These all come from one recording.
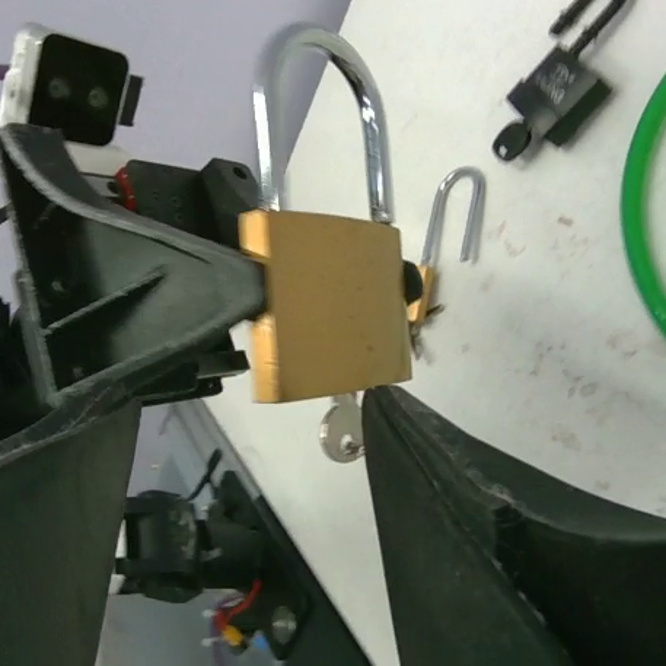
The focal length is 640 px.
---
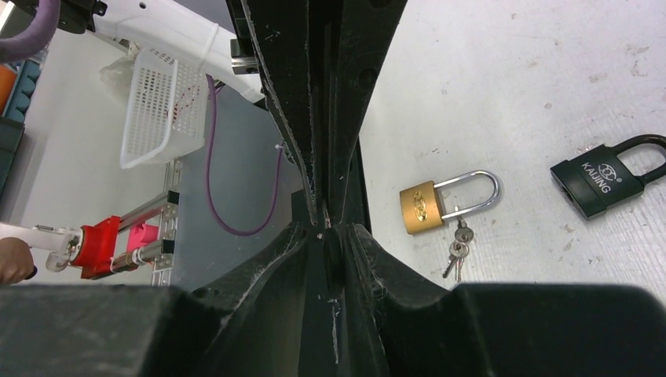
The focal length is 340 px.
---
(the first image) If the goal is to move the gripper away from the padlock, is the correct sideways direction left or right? left
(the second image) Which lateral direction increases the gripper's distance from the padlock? left
